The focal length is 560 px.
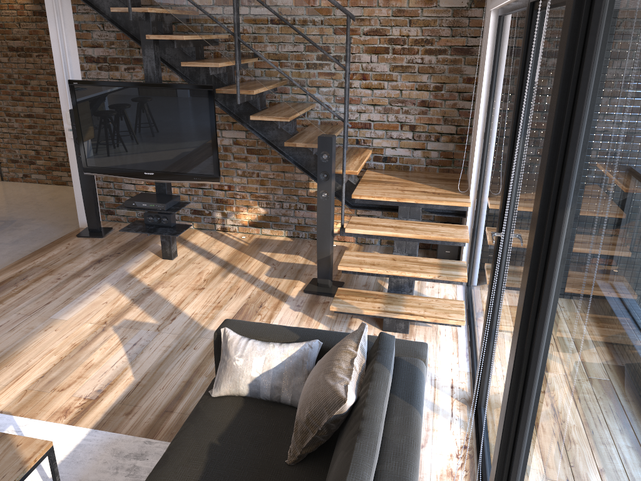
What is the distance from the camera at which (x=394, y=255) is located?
4066 millimetres

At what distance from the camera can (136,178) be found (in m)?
4.52

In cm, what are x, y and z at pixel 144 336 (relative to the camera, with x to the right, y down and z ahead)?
(-116, 58, 367)

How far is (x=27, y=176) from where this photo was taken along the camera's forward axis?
7.93m

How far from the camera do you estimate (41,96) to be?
7429 mm

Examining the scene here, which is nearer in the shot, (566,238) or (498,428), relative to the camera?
(566,238)

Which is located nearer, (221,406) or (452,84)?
(221,406)

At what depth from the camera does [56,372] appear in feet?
10.8

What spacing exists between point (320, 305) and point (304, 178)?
60.9 inches

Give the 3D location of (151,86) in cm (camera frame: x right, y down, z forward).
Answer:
(-127, -123, 418)

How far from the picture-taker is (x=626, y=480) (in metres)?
0.90

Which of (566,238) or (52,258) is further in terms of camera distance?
(52,258)

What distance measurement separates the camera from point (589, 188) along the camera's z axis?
127cm

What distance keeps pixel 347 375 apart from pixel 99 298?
8.97 feet

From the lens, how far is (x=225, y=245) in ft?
17.1

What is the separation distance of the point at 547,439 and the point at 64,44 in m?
5.42

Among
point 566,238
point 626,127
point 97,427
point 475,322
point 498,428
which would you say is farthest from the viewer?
point 475,322

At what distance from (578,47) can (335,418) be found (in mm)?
1404

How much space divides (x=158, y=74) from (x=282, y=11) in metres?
1.18

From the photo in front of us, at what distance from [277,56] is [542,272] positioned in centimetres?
287

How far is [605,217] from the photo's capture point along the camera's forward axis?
1136mm

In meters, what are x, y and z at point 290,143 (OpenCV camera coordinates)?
(-0.22, -0.80, 4.18)

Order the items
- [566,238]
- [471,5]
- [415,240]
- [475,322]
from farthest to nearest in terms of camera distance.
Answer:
1. [471,5]
2. [415,240]
3. [475,322]
4. [566,238]
